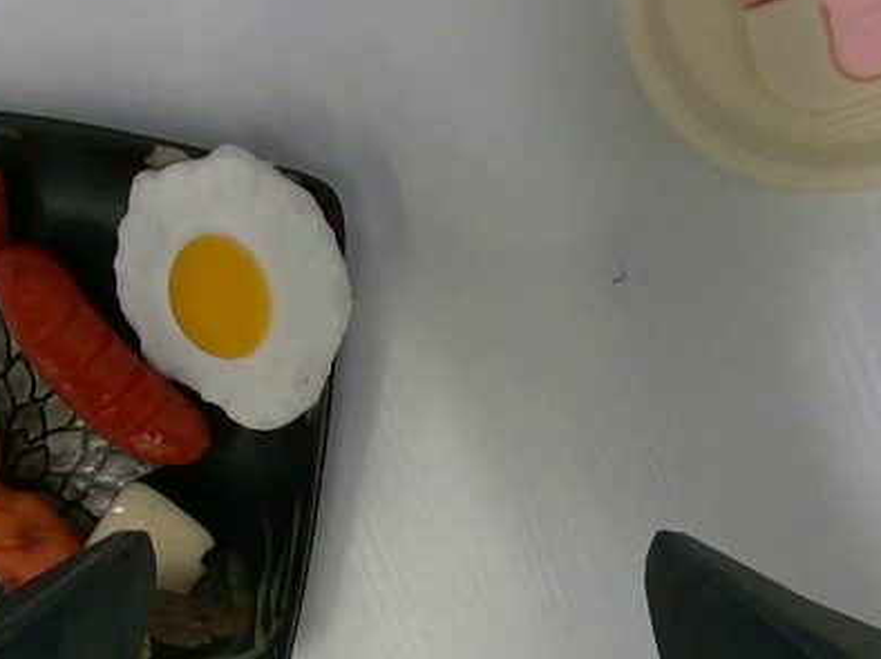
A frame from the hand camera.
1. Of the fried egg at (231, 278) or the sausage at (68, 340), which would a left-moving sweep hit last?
The sausage.
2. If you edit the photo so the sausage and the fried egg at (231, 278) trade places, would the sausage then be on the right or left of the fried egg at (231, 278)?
Right.
